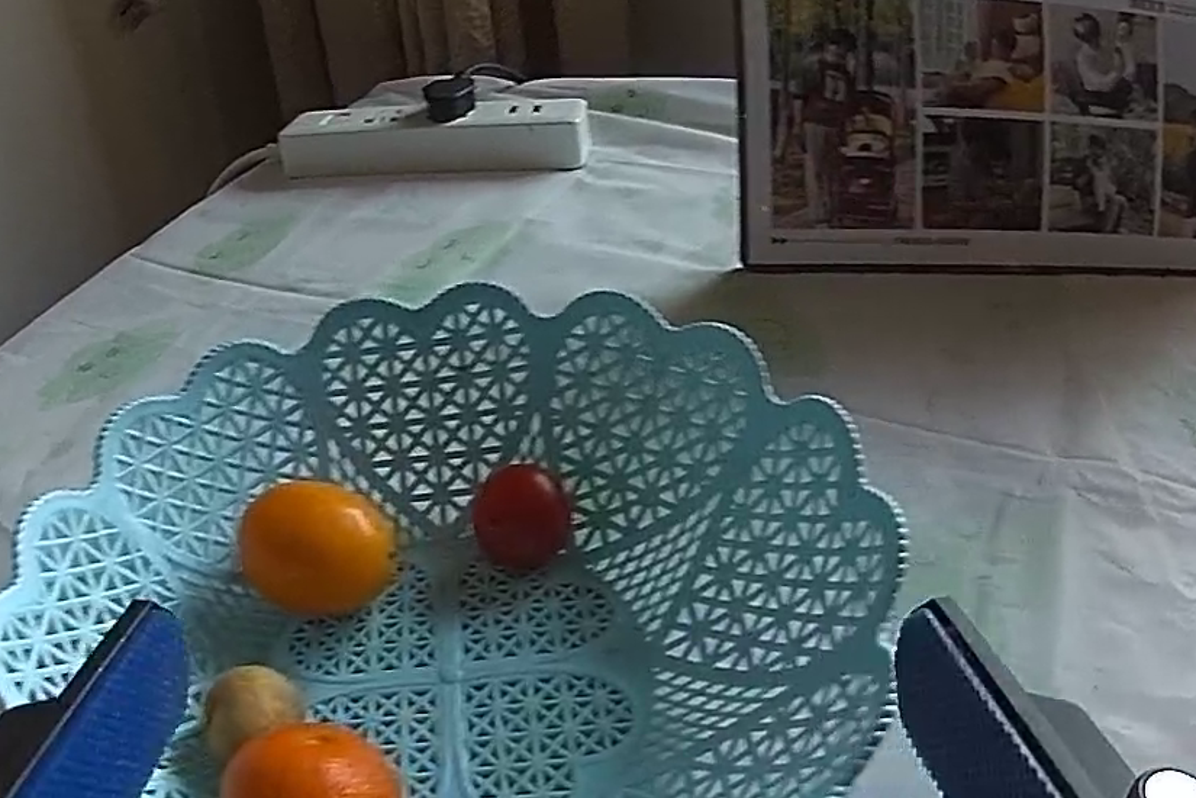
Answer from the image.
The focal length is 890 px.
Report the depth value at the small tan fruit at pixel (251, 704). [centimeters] 19
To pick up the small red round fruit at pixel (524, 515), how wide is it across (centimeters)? 3
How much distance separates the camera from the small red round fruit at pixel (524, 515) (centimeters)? 25
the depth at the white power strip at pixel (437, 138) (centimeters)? 50
